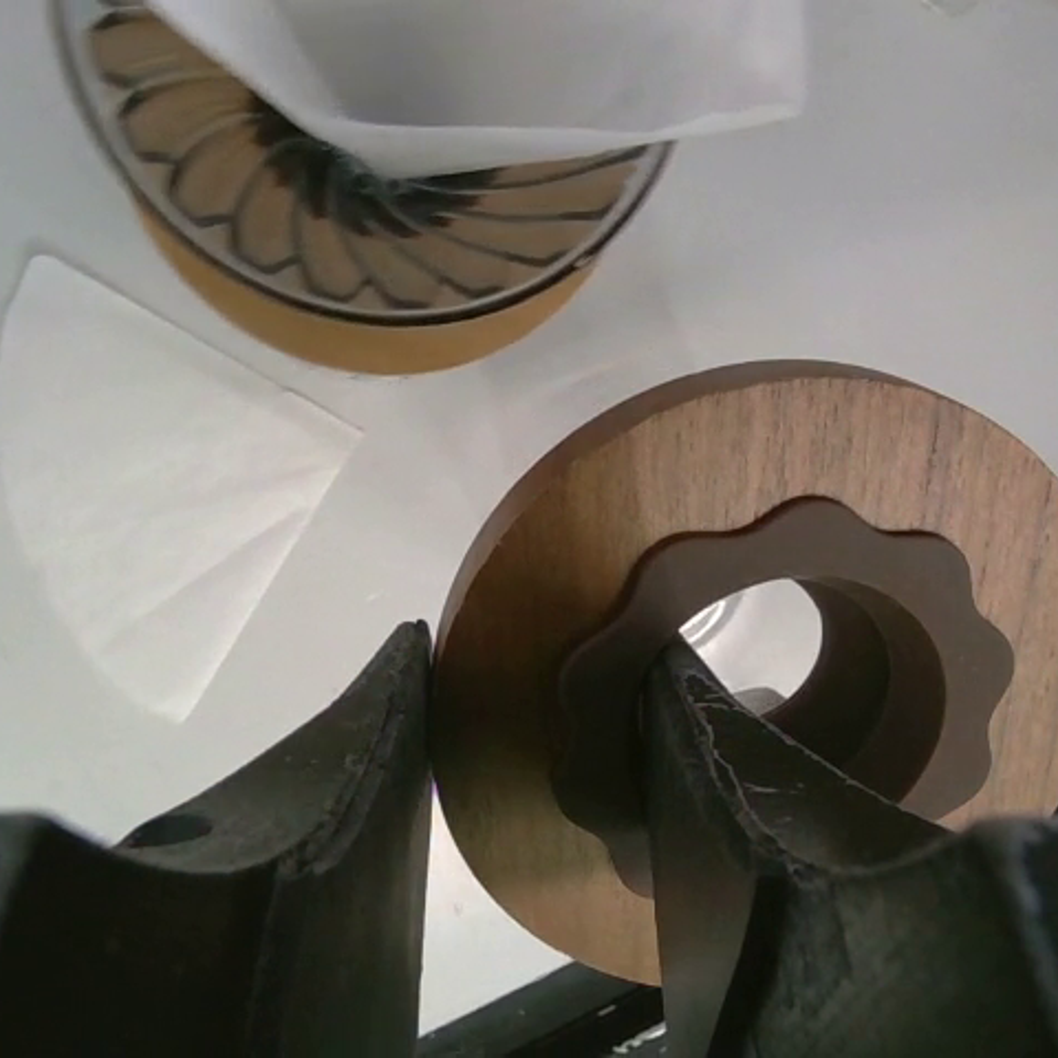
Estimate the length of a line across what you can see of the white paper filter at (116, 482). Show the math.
True size ≈ 9.8 cm
Endpoints: (49, 598), (199, 341)
Size in pixels = √((199 − 49)² + (598 − 341)²) = 298 px
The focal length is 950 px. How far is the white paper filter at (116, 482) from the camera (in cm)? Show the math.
Distance = focal length × true size ÷ size in pixels = 950 × 9.8 ÷ 298 = 31.2 cm
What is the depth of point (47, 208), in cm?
29.9
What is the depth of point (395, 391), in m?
0.327
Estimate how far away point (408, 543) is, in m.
0.334
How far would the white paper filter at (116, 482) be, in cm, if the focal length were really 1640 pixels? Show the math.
Distance = focal length × true size ÷ size in pixels = 1640 × 9.8 ÷ 298 = 53.9 cm
